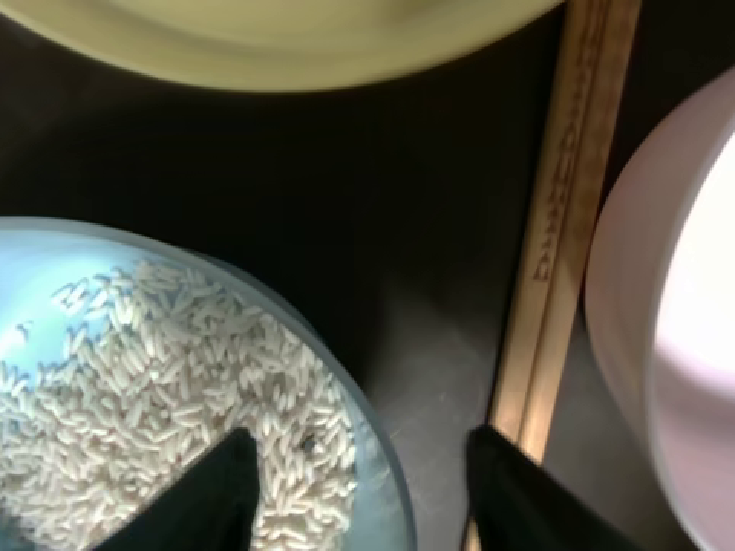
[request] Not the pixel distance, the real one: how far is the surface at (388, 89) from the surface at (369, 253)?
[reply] 0.038 m
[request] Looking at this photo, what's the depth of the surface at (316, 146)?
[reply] 0.115 m
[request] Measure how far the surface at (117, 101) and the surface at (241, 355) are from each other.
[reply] 0.064 m
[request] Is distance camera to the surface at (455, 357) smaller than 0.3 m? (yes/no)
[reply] yes
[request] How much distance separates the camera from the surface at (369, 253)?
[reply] 0.121 m
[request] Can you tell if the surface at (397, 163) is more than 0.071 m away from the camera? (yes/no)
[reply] yes
